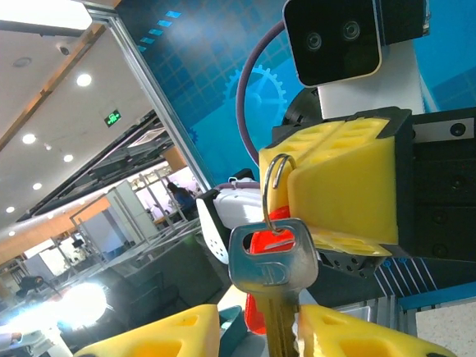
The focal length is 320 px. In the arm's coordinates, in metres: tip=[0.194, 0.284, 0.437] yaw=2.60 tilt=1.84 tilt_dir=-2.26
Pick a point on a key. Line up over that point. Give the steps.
Key: pixel (274, 276)
Where the gripper would land: (274, 347)
Gap right in the picture: about 0.010 m
Gap up in the picture: about -0.003 m
Picture right, in the arm's axes = (cos(yaw), sin(yaw)) = (cos(2.60), sin(2.60)) = (-0.857, 0.516)
Picture up, in the arm's axes = (-sin(yaw), cos(yaw)) = (-0.516, -0.857)
Move = gap right * picture right + gap up * picture up = 0.010 * (-0.857, 0.516) + (-0.003) * (-0.516, -0.857) = (-0.007, 0.008) m
Target = tip + move = (0.194, 0.284) + (-0.007, 0.008) = (0.187, 0.292) m
Distance to move = sqrt((-0.007)^2 + 0.008^2) = 0.011 m
Lined up to begin with (within 0.02 m)? 0.011 < 0.02, so yes
